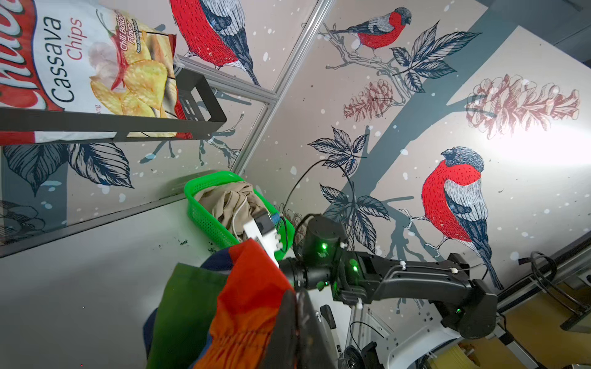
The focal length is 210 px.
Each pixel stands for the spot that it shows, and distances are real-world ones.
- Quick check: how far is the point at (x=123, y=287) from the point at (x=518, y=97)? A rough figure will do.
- 1.08 m
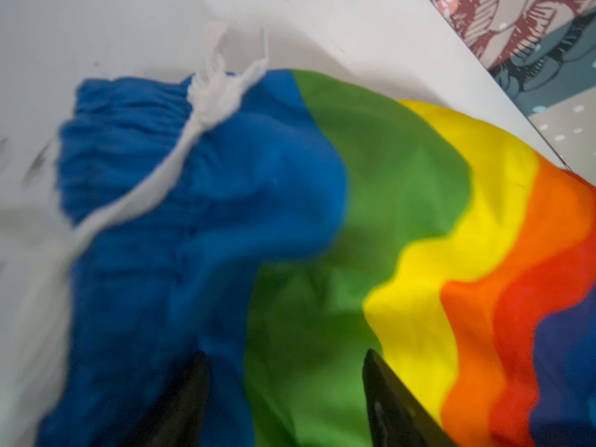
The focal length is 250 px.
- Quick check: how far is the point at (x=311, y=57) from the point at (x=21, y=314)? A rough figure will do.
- 0.16 m
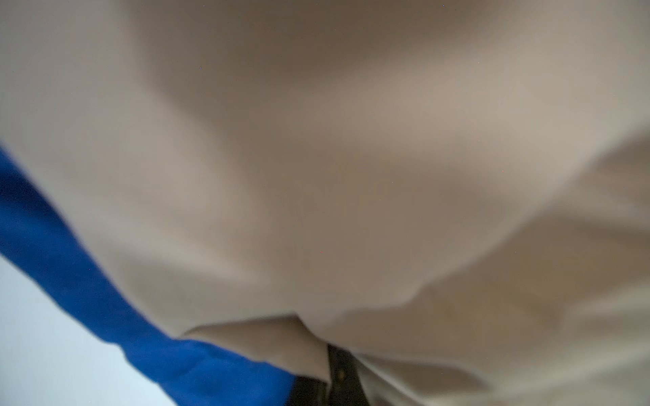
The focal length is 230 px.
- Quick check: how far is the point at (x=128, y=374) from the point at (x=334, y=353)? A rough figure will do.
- 0.12 m
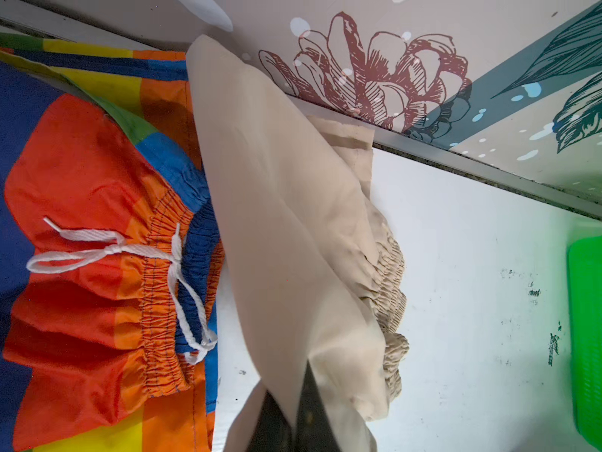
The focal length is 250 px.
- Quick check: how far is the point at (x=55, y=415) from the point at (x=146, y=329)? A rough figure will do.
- 0.07 m
